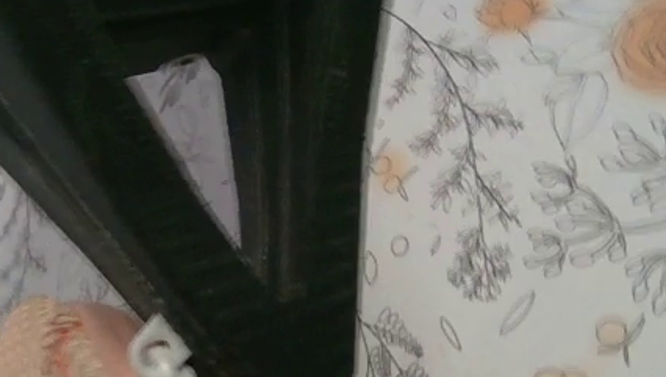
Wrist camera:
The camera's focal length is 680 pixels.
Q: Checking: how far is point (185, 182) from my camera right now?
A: 8 cm
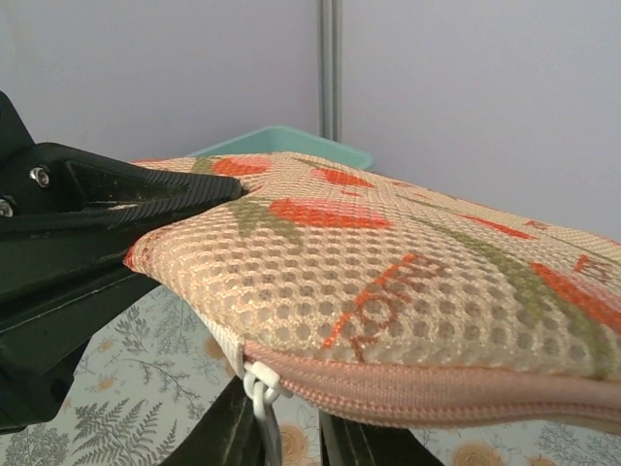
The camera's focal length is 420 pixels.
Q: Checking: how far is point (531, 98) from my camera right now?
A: 48 cm
